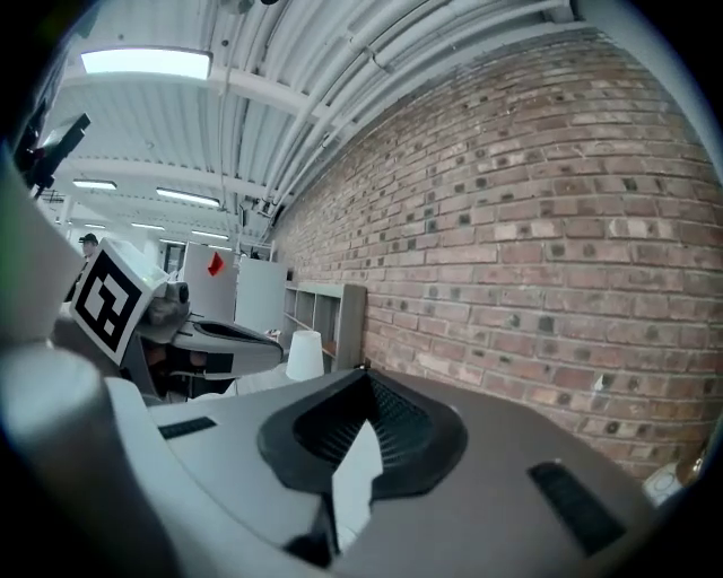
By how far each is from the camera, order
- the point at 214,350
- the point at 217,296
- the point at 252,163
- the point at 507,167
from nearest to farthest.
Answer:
1. the point at 214,350
2. the point at 507,167
3. the point at 217,296
4. the point at 252,163

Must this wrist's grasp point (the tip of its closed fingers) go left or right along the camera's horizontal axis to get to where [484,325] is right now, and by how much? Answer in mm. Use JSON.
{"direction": "right", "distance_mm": 332}

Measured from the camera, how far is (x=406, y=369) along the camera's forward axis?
1.945ft

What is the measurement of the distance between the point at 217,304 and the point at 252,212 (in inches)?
97.02

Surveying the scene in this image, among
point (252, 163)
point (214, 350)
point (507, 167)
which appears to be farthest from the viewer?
point (252, 163)

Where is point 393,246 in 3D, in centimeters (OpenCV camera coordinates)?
(11.4, -17.5, 70.3)

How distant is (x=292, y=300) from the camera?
4.408ft

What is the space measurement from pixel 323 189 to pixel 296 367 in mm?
1455

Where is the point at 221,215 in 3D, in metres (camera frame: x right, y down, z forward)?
(-3.641, -1.850, 3.375)

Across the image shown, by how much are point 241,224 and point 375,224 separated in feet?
13.277

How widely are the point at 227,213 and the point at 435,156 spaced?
4669mm

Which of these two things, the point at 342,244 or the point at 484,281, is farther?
the point at 342,244

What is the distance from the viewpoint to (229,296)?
1.341 metres

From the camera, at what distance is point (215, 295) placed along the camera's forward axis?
1.198 m

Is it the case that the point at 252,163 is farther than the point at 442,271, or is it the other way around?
the point at 252,163

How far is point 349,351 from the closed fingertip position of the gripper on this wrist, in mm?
693

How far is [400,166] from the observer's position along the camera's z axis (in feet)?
2.325

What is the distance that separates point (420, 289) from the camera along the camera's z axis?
587mm

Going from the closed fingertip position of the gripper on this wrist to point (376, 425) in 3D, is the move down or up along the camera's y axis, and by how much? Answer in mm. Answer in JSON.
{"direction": "down", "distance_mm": 30}

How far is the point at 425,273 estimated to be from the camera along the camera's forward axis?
57.8cm

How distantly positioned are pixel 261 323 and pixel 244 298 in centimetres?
30.4

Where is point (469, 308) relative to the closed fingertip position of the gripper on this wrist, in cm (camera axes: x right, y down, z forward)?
(30.5, 0.6, 34.6)

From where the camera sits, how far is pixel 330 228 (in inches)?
46.62

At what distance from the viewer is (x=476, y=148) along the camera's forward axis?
1.432ft

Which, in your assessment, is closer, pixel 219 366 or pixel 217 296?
pixel 219 366

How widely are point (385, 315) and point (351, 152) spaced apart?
3.992ft

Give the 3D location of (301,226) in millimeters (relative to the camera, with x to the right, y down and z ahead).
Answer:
(-730, -693, 1784)
